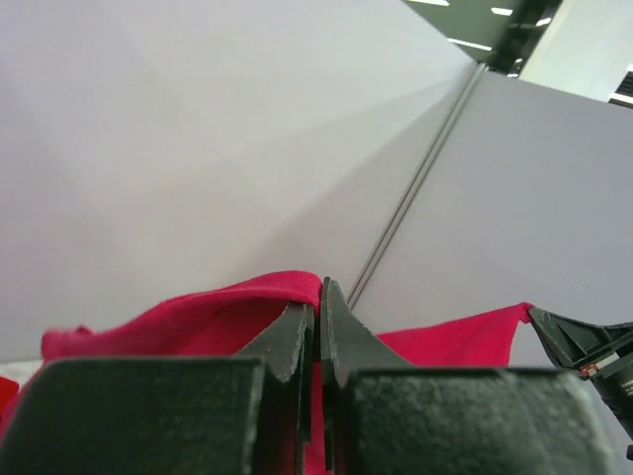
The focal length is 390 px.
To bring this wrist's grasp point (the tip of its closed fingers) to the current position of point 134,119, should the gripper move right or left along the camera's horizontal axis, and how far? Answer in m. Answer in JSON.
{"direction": "left", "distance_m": 0.310}

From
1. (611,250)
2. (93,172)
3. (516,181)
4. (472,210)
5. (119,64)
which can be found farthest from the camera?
(472,210)

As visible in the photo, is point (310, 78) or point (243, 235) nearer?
point (310, 78)

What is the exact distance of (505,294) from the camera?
89.5 centimetres

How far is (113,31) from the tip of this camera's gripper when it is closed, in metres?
0.602

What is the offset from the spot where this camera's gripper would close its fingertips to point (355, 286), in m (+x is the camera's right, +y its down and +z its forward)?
(0.107, 0.131, 1.081)

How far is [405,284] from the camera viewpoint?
3.640 ft

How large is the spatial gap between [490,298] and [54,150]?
92.6 centimetres

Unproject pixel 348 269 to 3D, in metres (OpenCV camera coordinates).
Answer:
(0.080, 0.092, 1.177)

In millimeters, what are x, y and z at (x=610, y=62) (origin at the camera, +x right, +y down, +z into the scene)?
(1429, -874, 1899)

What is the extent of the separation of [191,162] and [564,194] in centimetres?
76.5

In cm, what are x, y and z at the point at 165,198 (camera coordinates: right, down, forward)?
(-30.1, -7.8, 74.3)

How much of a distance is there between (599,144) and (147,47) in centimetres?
85.0

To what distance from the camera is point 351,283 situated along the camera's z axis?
1.225 metres

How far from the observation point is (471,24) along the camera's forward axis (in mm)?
1842

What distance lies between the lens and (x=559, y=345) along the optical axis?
1.581 feet

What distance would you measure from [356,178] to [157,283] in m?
0.528

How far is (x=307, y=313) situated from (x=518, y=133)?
94.4cm

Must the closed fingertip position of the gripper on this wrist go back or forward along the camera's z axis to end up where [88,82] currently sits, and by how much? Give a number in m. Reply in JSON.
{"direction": "forward", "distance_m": 0.428}

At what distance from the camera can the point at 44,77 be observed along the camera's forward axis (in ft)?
1.793

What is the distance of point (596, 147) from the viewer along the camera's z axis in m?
0.770

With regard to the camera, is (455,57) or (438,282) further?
(438,282)

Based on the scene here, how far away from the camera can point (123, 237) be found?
29.17 inches

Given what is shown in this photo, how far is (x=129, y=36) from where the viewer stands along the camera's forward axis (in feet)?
1.875

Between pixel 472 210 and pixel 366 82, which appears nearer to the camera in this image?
pixel 366 82

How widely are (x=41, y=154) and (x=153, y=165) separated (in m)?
0.167

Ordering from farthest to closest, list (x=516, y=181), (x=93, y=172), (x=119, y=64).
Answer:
1. (x=516, y=181)
2. (x=93, y=172)
3. (x=119, y=64)
